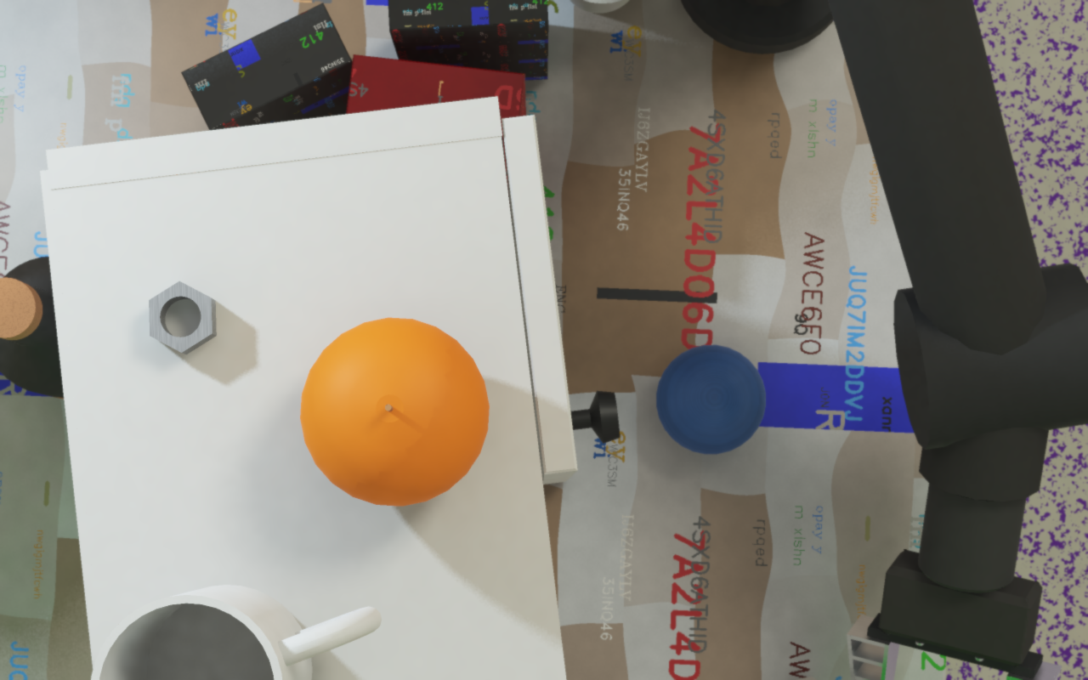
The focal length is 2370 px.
Question: Tell me how far into the scene the nut near (161, 310) sits, measured from the camera. No need to be exact.
Answer: The camera is 98 centimetres from the nut near (161, 310).

Question: What's the depth of the box near (473, 34) in this frame? No need to be exact.
Answer: I'd estimate 134 centimetres.

Question: The ball near (711, 399) vs the spot at (464, 422): is the first one nearer the camera? Answer yes or no.
Answer: No

Question: closest to cam between the spot at (1042, 249) and the spot at (679, 399)?
Answer: The spot at (679, 399).

Question: What's the camera depth reading for the spot at (969, 38)? No need to be exact.
Answer: The spot at (969, 38) sits about 113 centimetres away.

Question: Give me the direct distance from the nut near (161, 310) to the box near (473, 34). No need to be exact.
Answer: About 41 centimetres apart.

Question: distance camera the spot at (212, 654)
No need to be exact.
Answer: Its depth is about 97 centimetres.

Question: What is the distance between the ball near (711, 399) and the spot at (573, 303), measured point to point? No need to be exact.
Answer: Estimated: 12 centimetres.

